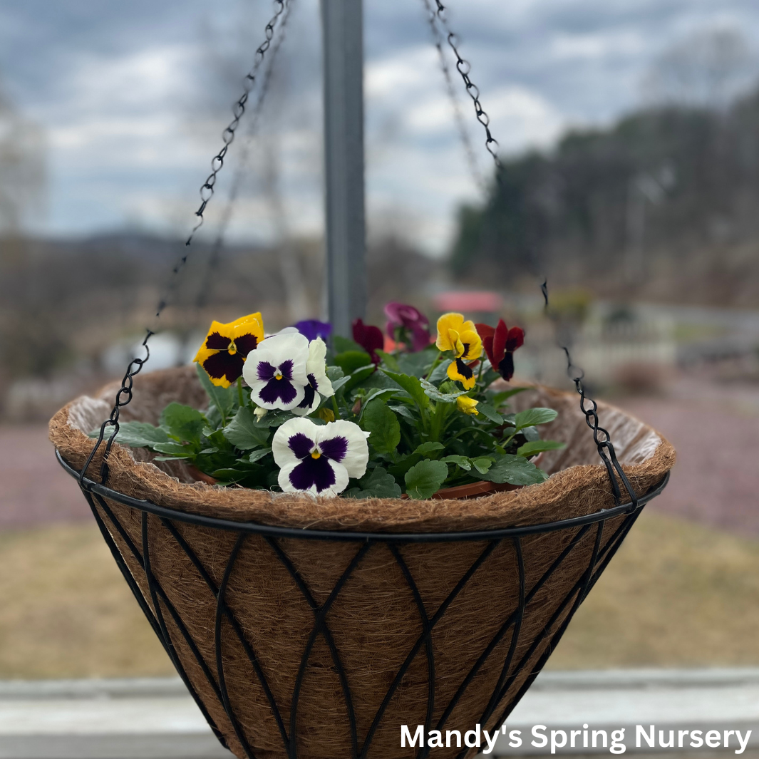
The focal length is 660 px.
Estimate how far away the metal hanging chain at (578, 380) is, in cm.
52.4
